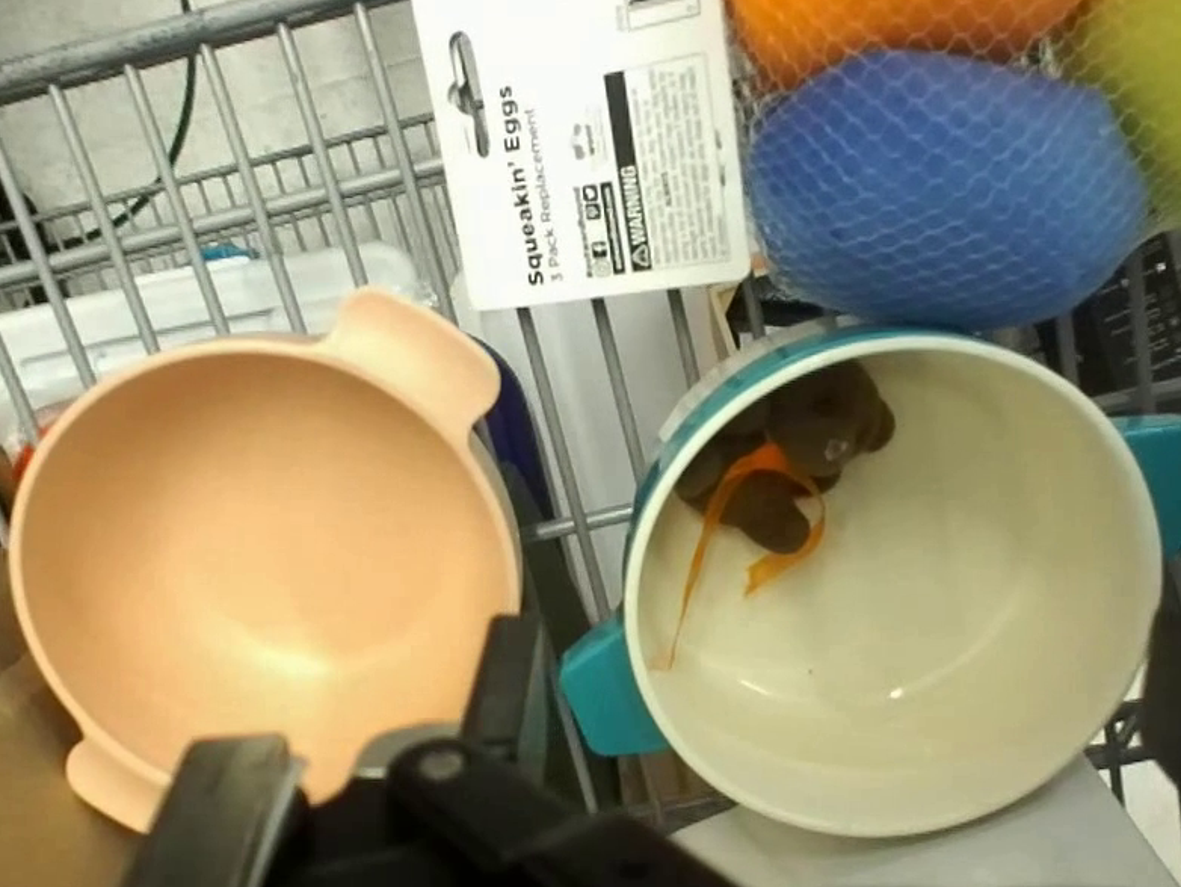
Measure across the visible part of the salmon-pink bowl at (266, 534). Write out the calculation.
True span ~ 12.1 cm
Opposite edges: (29, 641), (503, 495)
Span in pixels = sqrt((503 - 29)**2 + (641 - 495)**2) = 496 px
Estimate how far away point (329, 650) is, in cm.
31.7
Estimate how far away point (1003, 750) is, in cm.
28.9
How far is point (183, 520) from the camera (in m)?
0.302
